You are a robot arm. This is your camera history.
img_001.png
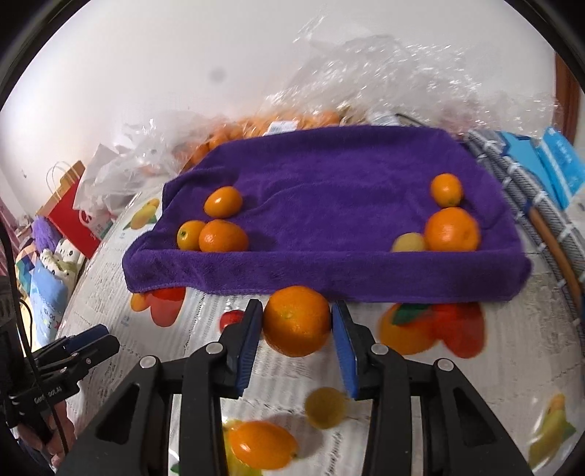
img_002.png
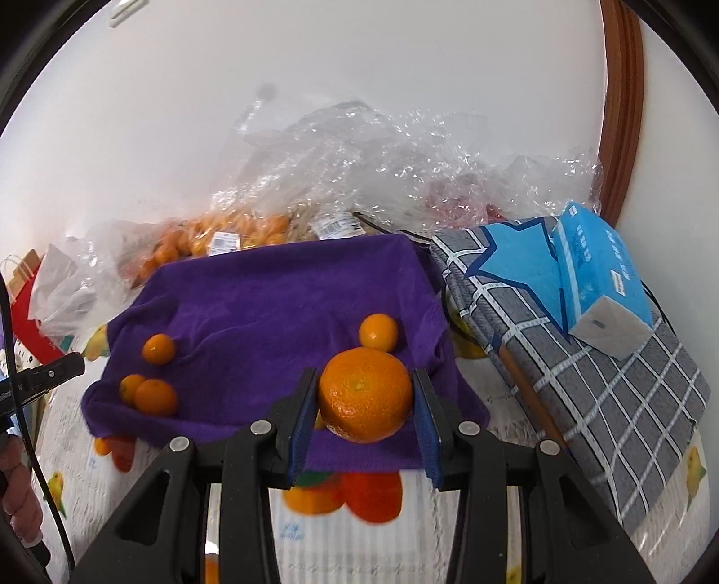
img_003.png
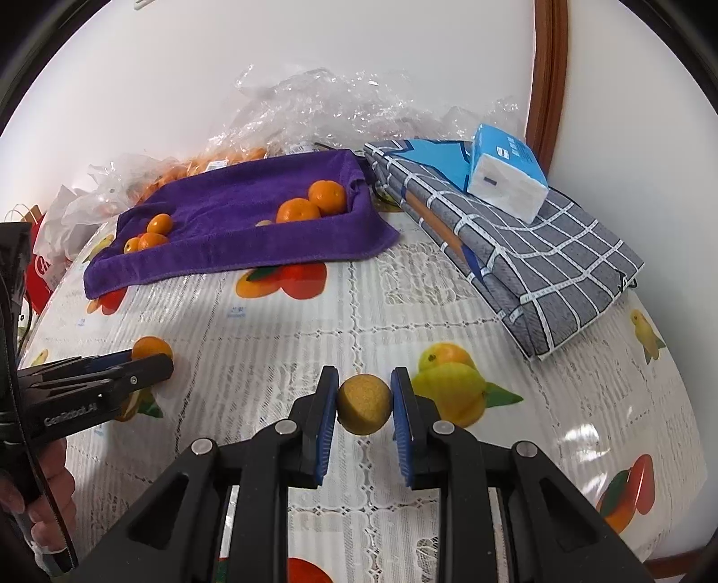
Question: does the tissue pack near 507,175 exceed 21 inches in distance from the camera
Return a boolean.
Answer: False

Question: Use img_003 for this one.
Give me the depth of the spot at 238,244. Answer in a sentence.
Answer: It's about 9.1 inches away.

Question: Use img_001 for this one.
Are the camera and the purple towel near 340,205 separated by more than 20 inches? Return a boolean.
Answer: False

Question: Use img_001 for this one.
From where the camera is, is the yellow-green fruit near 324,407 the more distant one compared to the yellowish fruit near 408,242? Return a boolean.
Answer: False

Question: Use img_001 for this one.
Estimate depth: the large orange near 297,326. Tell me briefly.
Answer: 4.1 inches.

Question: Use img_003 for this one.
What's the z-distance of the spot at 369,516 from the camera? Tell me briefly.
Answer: 4.5 inches from the camera.

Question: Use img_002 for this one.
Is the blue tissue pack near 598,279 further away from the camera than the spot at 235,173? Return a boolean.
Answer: False

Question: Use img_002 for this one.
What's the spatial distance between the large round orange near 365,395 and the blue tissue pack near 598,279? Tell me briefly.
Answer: Around 8.1 inches.

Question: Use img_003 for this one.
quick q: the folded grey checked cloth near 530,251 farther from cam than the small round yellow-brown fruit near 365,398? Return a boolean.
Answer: True

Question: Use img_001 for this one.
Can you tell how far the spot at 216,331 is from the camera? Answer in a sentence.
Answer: The depth is 6.2 inches.

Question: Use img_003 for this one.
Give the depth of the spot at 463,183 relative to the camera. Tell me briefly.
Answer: About 11.7 inches from the camera.

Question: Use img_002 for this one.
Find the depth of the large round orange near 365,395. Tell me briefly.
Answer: Close to 3.9 inches.

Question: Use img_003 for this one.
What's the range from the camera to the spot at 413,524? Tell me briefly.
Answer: About 4.3 inches from the camera.

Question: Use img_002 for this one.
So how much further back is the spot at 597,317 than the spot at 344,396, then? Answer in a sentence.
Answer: Depth difference is 2.7 inches.

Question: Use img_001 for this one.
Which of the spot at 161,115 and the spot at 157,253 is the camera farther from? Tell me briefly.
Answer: Looks like the spot at 161,115.

